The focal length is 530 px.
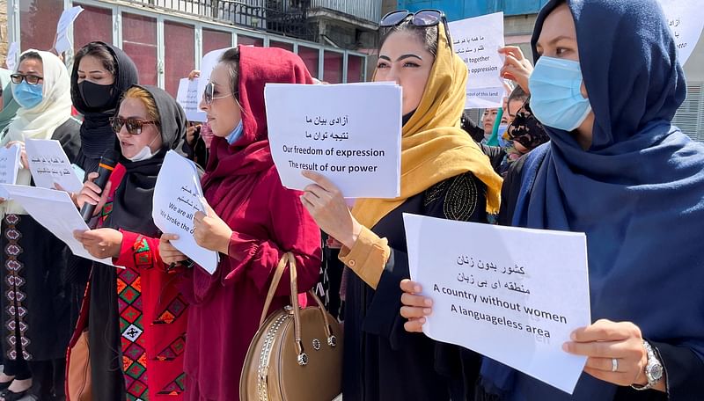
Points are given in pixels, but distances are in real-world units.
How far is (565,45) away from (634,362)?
761 mm

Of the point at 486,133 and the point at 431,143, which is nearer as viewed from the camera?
the point at 431,143

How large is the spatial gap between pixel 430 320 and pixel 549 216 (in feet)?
1.28

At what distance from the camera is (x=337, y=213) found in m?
1.37

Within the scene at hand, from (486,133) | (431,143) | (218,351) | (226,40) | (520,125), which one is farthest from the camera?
(226,40)

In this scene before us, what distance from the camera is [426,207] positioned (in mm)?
1532

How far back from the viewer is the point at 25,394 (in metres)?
3.46

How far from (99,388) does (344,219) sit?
5.76 ft

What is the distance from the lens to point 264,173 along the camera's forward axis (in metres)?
1.95

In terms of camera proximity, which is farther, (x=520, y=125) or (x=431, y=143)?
(x=520, y=125)

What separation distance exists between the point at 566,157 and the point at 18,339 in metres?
3.46

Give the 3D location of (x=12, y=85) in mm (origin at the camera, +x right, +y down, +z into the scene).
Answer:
(-2235, -757, 3477)

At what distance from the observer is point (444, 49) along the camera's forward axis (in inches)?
66.3

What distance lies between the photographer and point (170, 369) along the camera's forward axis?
7.29ft

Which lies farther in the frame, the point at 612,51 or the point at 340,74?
the point at 340,74

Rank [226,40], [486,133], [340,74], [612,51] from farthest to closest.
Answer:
[340,74]
[226,40]
[486,133]
[612,51]

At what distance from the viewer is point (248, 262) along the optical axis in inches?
69.5

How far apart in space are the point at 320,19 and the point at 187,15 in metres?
4.13

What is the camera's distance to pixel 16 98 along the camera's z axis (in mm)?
3402

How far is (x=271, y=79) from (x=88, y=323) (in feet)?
4.88

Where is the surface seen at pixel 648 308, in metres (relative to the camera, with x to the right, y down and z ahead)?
(0.62, 0.23, 1.11)

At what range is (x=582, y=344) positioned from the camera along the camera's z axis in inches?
37.8

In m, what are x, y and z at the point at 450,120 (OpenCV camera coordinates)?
(0.31, -0.25, 1.67)
